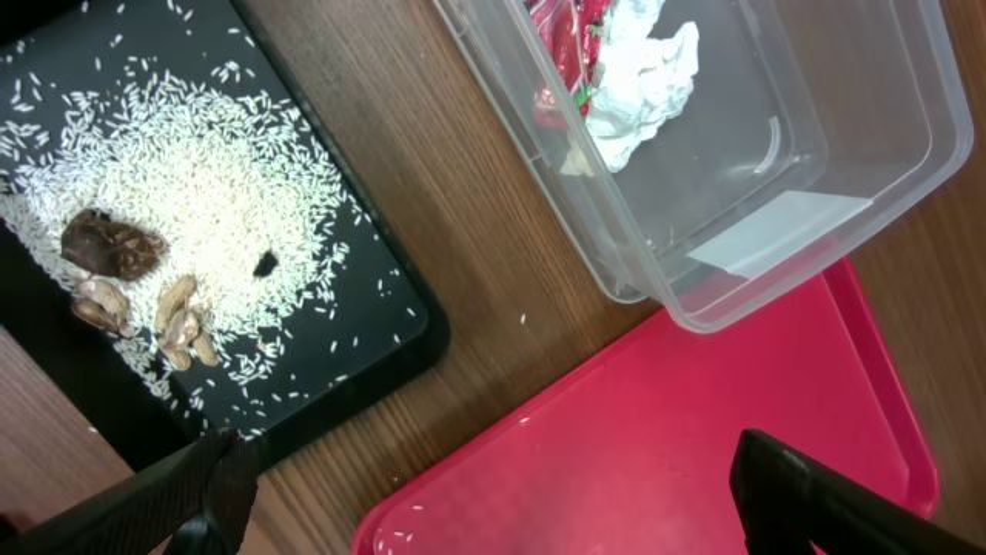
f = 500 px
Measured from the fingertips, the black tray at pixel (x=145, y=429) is 11.5 in away.
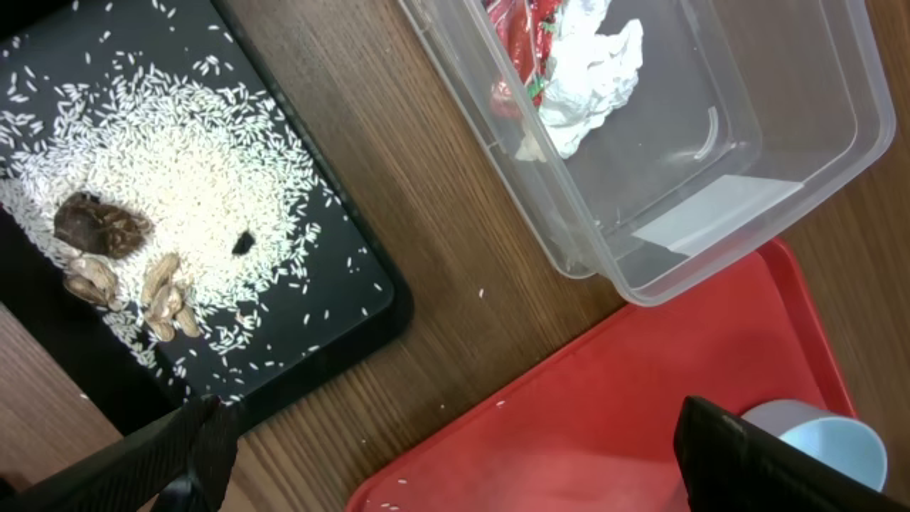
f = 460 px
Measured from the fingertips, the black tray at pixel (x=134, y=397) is 11.5 in away.
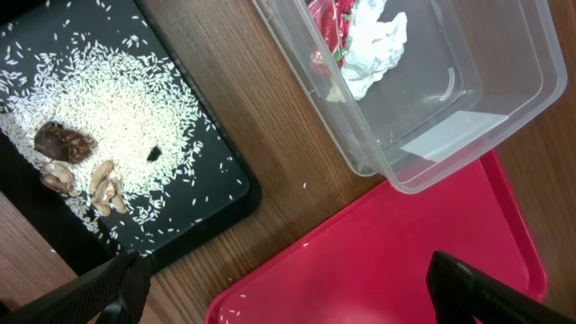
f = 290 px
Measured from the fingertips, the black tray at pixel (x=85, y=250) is 11.5 in away.
